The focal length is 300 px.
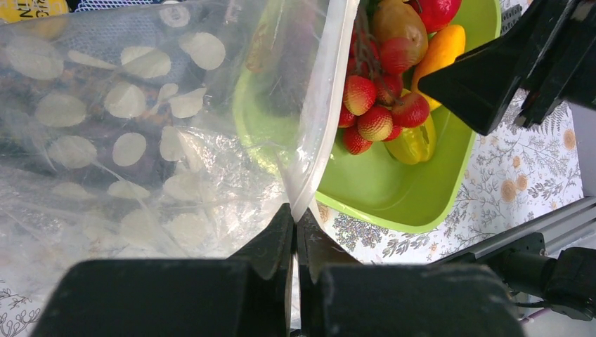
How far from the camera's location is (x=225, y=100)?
294mm

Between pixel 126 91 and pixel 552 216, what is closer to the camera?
pixel 126 91

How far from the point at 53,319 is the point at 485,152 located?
0.57m

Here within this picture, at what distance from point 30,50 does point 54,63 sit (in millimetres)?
17

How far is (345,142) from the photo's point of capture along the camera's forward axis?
0.37 meters

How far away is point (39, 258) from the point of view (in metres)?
0.26

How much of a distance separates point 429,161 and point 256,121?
0.25 m

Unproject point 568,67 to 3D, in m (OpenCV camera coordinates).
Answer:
(0.168, -0.065, 0.187)

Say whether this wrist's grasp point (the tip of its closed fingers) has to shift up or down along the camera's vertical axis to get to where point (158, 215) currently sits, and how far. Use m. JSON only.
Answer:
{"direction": "down", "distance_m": 0.023}

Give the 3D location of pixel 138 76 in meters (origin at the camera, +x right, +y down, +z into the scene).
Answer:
(-0.147, -0.087, 0.273)

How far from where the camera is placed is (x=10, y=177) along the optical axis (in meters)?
0.25

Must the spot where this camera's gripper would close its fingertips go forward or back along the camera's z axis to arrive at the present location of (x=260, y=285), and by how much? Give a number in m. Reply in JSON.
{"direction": "back", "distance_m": 0.107}

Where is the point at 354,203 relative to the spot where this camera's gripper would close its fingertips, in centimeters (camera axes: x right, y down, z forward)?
(7.1, 2.1, 22.6)

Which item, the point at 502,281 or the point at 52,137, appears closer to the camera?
the point at 52,137

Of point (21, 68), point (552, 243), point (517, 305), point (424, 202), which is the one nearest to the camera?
point (21, 68)

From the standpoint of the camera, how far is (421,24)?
0.37m

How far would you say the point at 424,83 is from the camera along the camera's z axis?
269 mm

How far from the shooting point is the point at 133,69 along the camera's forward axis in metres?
0.27

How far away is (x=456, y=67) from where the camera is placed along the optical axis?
0.789 feet

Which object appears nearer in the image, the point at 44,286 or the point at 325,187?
the point at 44,286

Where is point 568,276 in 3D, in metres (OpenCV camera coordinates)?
(0.354, 0.138, 0.394)

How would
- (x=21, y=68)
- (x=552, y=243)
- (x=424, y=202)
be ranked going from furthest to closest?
1. (x=552, y=243)
2. (x=424, y=202)
3. (x=21, y=68)

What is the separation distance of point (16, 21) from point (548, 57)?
39.7cm

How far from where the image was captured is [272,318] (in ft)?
0.18

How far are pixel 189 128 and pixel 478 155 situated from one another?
44.3 centimetres

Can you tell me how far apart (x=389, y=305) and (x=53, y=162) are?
315 mm

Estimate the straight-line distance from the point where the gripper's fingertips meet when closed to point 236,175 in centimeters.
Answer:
16.5
